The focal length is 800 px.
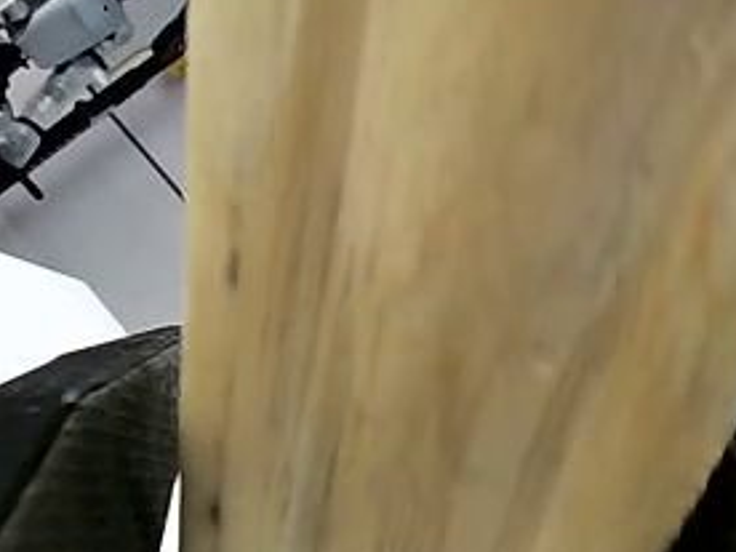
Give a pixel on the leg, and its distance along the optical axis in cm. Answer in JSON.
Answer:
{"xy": [452, 254], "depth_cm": 5.5}

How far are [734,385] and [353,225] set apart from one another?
0.098 feet

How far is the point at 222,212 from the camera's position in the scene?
0.202 ft

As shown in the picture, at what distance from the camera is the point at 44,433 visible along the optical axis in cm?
7.2

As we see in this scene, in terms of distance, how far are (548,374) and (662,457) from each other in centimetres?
1.2

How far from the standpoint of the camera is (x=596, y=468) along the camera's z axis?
2.35 inches

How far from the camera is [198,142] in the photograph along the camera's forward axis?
0.06 meters

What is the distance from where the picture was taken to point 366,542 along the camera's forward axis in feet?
0.21

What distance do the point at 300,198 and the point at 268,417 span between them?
0.061 ft

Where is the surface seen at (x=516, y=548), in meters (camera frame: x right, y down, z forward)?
(0.012, 0.021, 0.063)

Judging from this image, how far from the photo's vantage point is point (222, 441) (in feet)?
0.22

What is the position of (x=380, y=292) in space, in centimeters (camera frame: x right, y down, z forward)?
(0.1, 0.1, 5.7)

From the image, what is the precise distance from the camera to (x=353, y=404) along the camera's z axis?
0.06 meters

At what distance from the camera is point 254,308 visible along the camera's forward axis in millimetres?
62
